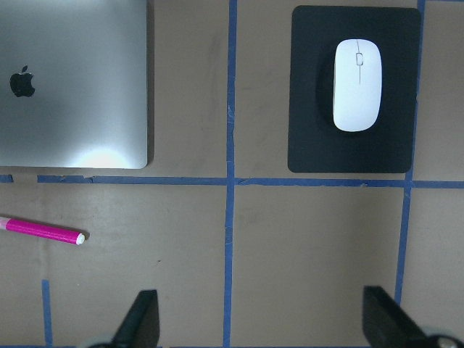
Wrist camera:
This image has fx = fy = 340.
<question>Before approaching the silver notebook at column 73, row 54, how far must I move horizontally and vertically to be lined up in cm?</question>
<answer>left by 20.8 cm, up by 17.4 cm</answer>
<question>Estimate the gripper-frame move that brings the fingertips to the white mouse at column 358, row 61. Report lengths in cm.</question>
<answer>right by 13.7 cm, up by 16.4 cm, forward by 26.3 cm</answer>
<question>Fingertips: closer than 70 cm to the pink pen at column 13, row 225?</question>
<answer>yes</answer>
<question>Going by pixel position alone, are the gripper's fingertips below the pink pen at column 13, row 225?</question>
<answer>yes</answer>
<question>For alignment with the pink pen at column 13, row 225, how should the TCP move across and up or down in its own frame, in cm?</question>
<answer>left by 29.7 cm, down by 3.9 cm</answer>
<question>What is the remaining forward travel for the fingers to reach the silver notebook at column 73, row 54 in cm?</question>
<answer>approximately 27.0 cm</answer>
